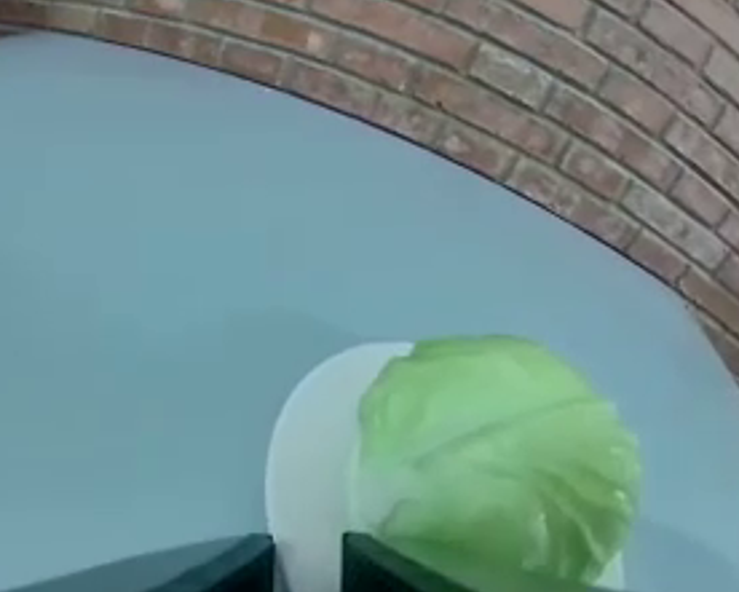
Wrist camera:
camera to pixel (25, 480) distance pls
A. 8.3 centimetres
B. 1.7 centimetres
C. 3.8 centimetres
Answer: A. 8.3 centimetres
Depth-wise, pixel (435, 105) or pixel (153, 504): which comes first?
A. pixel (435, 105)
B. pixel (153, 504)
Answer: B. pixel (153, 504)
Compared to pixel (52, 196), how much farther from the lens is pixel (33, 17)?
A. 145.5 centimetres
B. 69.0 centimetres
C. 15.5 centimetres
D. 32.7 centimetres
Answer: D. 32.7 centimetres
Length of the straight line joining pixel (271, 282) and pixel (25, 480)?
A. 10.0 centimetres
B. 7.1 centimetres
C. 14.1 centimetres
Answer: C. 14.1 centimetres
